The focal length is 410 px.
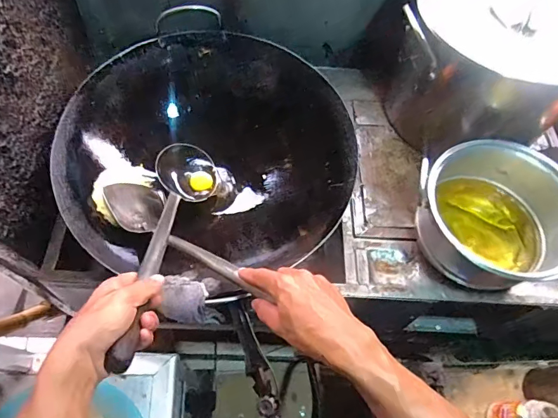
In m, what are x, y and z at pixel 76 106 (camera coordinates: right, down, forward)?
(-0.330, -0.168, 0.651)

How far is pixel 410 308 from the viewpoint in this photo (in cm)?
84.2

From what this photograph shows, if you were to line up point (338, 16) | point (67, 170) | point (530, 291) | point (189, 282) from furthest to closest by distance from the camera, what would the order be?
point (338, 16) > point (530, 291) > point (67, 170) > point (189, 282)

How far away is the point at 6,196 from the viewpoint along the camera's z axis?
58.3 cm

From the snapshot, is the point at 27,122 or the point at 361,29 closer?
the point at 27,122

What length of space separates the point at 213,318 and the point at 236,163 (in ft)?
1.095

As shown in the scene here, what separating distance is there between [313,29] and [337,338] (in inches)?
26.80

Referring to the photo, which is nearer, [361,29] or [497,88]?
[497,88]

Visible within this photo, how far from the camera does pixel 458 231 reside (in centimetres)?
69.4

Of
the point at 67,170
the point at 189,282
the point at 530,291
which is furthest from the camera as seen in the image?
the point at 530,291

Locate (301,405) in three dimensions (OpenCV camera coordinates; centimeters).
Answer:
(6.6, 59.2, 125.3)

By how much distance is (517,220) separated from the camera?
27.80 inches

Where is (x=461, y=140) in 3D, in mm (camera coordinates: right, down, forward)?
(324, -123, 760)

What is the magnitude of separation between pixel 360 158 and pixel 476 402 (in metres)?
0.437

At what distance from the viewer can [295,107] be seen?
752 mm

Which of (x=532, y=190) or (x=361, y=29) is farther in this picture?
(x=361, y=29)

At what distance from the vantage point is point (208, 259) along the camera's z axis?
541mm

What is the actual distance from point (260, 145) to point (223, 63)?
16.5 centimetres

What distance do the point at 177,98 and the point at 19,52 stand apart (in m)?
0.259

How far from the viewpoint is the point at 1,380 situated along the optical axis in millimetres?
542

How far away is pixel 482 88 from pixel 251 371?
0.590 m

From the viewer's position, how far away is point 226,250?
674 millimetres

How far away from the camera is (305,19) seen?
841 millimetres
